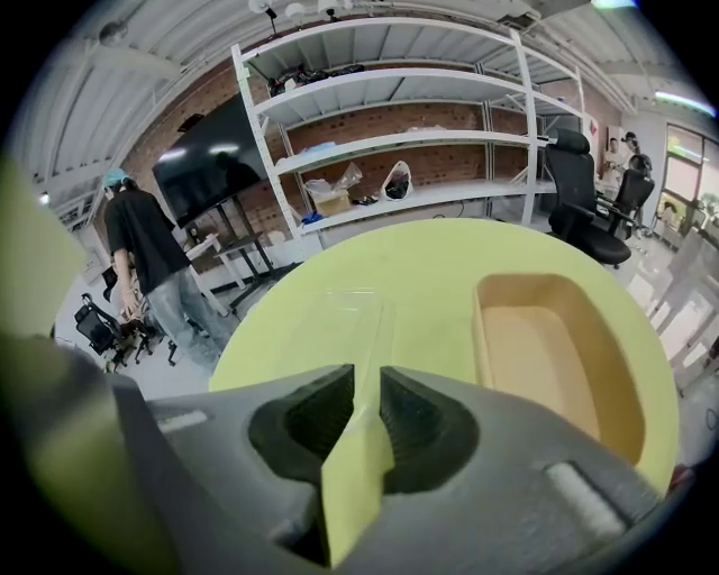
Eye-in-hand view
- What is the depth value of pixel (327, 432)? (Unit: centimeters)
= 7
- Let me know the depth of pixel (314, 157). (Unit: centimeters)
= 86
- Which is farther away in this picture, pixel (479, 152) or pixel (519, 291)?
= pixel (479, 152)
- Need to know if pixel (491, 293) is further from the camera than pixel (333, 335). Yes or no?
= No
